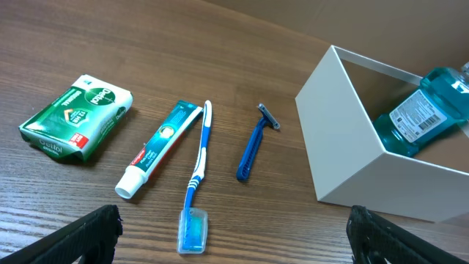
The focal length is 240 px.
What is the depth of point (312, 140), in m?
0.316
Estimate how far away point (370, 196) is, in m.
0.264
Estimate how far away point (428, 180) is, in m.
0.231
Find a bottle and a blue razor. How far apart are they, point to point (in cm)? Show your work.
Bottle: pixel (434, 108), depth ≈ 31.8 cm
Blue razor: pixel (267, 119), depth ≈ 32.9 cm
Difference across the image ≈ 22.4 cm
Depth difference = 32.9 − 31.8 = 1.1 cm
Total distance = √(difference across the image² + depth difference²) = √(22.4² + 1.1²) = 22.4 cm
